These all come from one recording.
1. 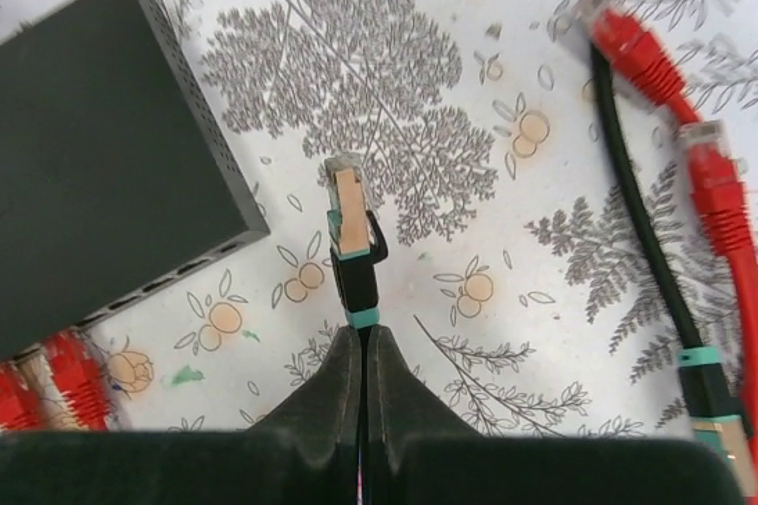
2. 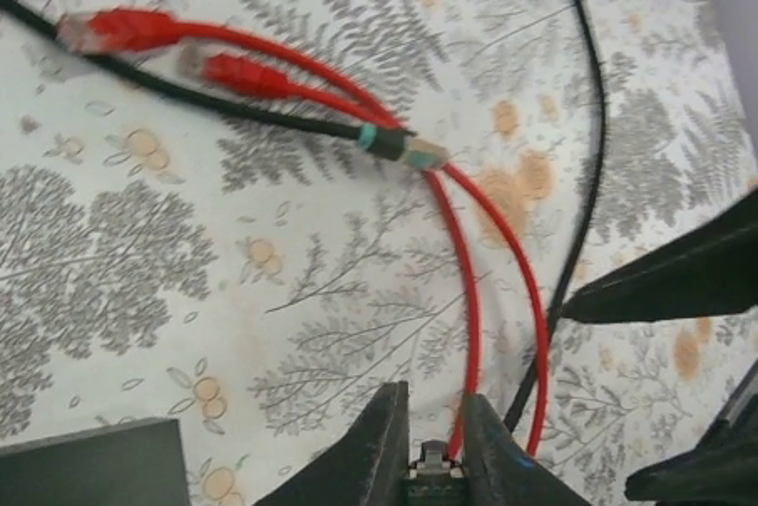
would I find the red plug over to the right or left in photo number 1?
Left.

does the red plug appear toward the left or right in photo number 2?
Left.

